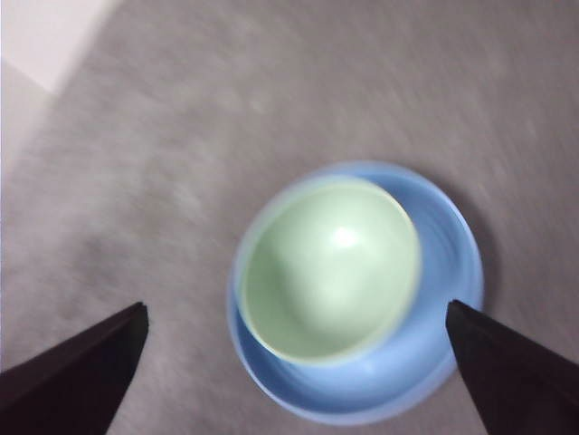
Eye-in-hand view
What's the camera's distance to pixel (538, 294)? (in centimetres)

approx. 27.6 cm

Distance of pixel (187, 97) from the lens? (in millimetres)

approx. 591 mm

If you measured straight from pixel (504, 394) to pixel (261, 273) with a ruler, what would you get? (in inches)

approx. 9.4 in

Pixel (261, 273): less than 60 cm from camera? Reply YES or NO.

YES

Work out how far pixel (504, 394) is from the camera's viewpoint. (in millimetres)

approx. 93 mm

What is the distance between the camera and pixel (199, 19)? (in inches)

approx. 26.6 in

